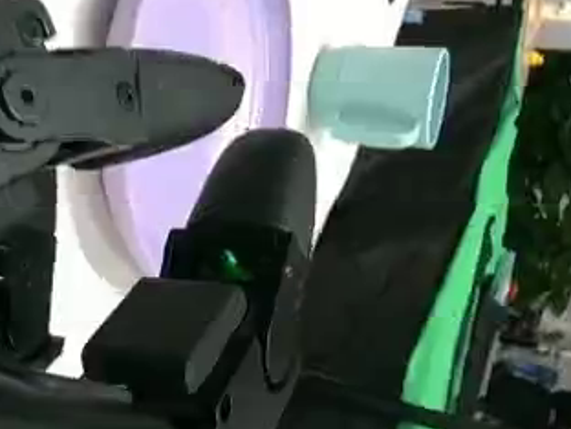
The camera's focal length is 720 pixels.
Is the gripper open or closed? Open
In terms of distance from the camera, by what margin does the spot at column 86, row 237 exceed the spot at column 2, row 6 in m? The spot at column 86, row 237 is farther by 0.236 m.
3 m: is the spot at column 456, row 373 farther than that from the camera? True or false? False.
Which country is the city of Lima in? Peru
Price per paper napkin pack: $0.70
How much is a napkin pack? A paper napkin pack costs $0.70.
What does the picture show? A black robot gripper is in front of a purple oval dish and a pale teal mug on a white surface, with black and green material and dark foliage beyond.
